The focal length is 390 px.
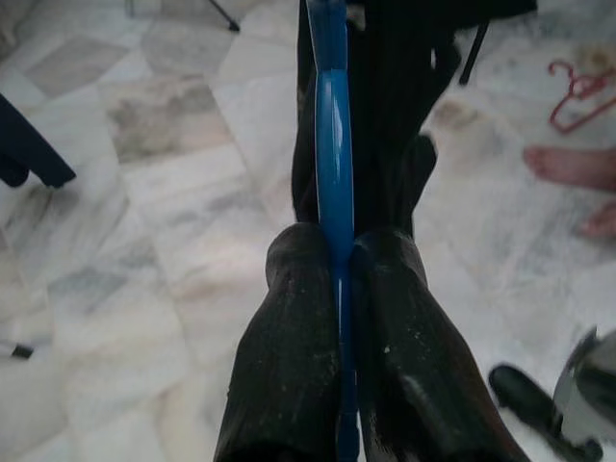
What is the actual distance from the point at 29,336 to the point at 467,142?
1.071m

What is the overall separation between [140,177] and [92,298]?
0.315m

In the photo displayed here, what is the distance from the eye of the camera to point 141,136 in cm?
103.8

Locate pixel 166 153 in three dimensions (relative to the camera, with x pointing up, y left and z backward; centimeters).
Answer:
(20.2, 36.3, -100.0)

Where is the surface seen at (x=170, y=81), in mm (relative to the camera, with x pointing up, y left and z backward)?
(436, 394, -1122)

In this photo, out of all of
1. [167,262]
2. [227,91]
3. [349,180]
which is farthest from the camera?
[227,91]

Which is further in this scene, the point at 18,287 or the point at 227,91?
the point at 227,91

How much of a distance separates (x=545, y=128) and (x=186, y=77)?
3.160ft

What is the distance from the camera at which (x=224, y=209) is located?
90.9 centimetres

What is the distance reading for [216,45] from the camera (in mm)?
1172

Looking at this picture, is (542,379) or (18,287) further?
(18,287)

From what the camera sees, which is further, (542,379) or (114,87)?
(114,87)

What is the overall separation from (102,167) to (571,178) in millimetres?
1138

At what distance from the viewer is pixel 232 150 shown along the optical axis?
983 millimetres

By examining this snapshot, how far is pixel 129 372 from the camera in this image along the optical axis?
76.4 centimetres

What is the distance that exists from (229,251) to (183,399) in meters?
0.308

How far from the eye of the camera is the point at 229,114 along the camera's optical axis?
103.8 cm

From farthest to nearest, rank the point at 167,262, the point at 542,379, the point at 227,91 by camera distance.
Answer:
the point at 227,91 → the point at 167,262 → the point at 542,379

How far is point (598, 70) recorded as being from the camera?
986 mm

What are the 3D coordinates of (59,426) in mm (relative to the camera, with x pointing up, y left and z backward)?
(-368, 468, -732)

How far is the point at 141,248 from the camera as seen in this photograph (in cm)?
88.5

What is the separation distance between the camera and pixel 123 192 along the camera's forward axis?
3.151 ft

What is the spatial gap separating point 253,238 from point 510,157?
62.8 cm
